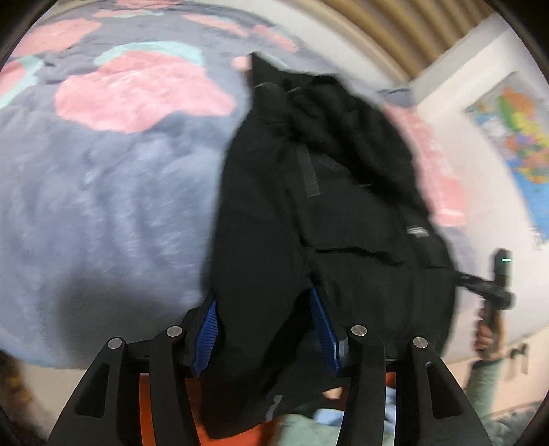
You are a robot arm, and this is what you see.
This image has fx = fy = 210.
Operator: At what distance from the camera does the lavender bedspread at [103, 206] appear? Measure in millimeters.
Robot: 104 millimeters.
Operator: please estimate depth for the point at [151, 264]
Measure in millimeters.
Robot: 110 millimeters.
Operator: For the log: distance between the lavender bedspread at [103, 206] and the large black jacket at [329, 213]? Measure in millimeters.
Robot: 186 millimeters.
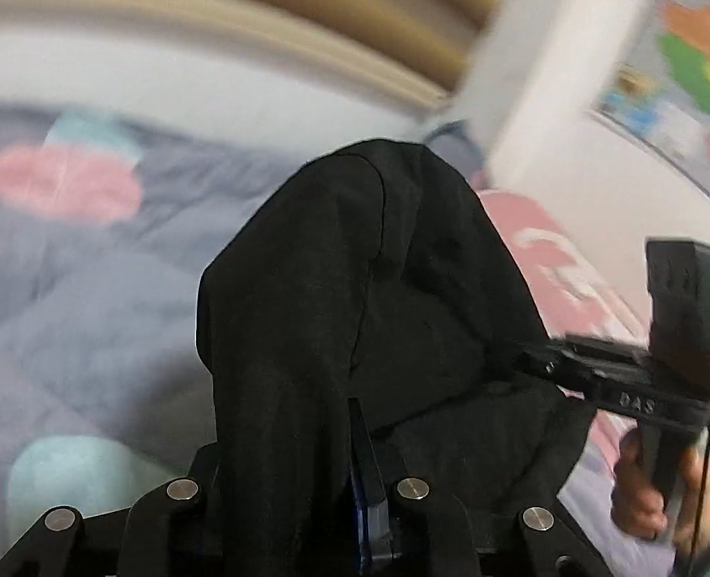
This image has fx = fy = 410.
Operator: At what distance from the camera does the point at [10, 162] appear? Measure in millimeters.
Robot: 384 millimeters.
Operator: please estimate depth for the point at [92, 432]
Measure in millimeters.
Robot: 239 millimeters.
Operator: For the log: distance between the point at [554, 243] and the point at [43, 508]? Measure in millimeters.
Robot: 880 millimeters.
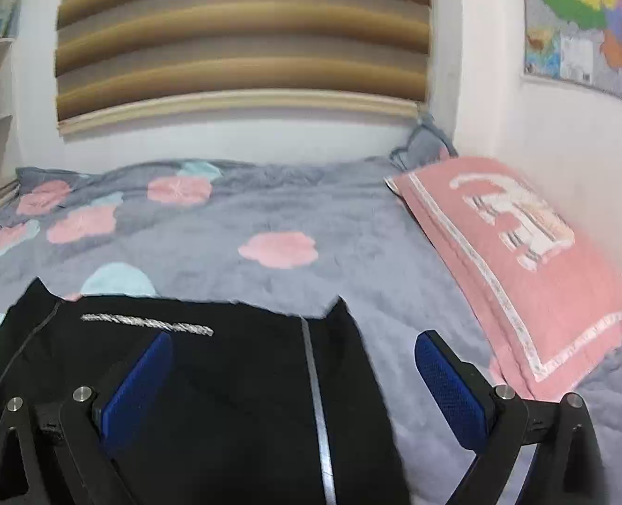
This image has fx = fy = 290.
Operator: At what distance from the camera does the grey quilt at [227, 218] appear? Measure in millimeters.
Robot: 688 millimeters.
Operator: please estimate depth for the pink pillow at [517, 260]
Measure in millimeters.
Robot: 411 millimeters.
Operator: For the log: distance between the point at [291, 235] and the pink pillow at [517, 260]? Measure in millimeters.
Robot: 461 millimeters.
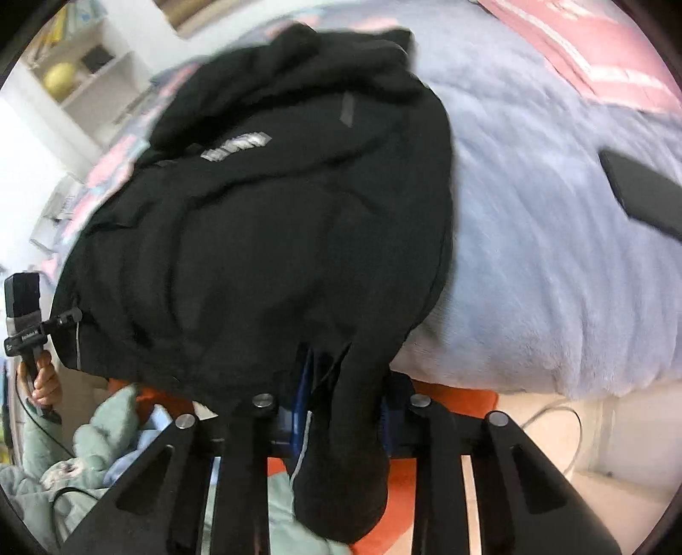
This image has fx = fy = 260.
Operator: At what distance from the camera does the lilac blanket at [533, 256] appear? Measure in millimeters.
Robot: 122 millimeters.
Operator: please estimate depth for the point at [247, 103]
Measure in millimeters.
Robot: 231 millimeters.
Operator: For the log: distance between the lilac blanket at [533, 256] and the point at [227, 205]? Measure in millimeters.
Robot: 199 millimeters.
